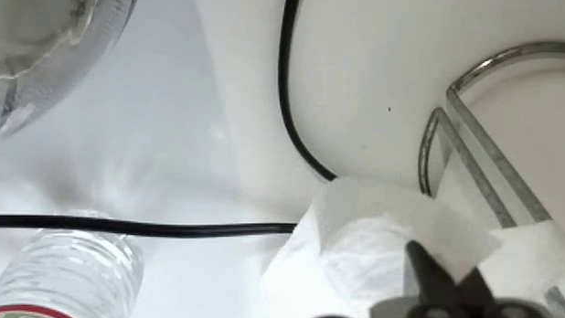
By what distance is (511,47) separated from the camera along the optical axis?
34.1 centimetres

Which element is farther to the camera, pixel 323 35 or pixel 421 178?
pixel 421 178

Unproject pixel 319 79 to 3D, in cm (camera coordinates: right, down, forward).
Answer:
(1.9, -4.1, 35.0)

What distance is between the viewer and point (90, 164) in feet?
1.215

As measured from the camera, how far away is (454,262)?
0.150 metres

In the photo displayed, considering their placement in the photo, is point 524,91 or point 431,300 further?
point 524,91

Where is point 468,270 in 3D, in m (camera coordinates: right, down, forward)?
(0.042, 0.025, 0.148)

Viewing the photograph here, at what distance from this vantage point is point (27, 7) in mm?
283

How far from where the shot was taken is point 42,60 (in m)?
0.282

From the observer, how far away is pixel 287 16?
0.337m

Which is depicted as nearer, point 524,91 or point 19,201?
point 524,91

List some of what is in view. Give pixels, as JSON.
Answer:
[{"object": "sheet", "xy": [359, 231]}]

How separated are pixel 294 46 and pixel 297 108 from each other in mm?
33

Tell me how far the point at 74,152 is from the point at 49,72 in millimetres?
94

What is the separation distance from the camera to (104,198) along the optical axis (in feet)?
1.244

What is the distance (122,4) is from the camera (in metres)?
0.277

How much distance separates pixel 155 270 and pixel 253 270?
58 millimetres

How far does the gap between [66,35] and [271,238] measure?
164 mm
